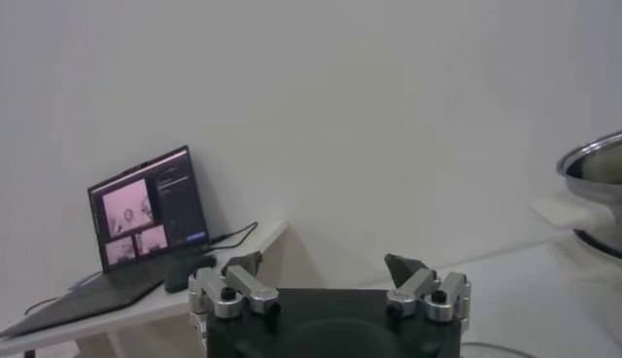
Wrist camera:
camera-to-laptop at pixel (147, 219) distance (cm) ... 83.1
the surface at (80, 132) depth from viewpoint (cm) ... 89.6
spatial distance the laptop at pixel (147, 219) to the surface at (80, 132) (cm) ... 33.3
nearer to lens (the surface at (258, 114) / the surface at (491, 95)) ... surface at (491, 95)
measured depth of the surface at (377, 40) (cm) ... 65.3
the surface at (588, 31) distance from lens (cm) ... 55.6
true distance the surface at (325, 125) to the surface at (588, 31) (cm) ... 50.2
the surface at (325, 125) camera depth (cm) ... 71.5
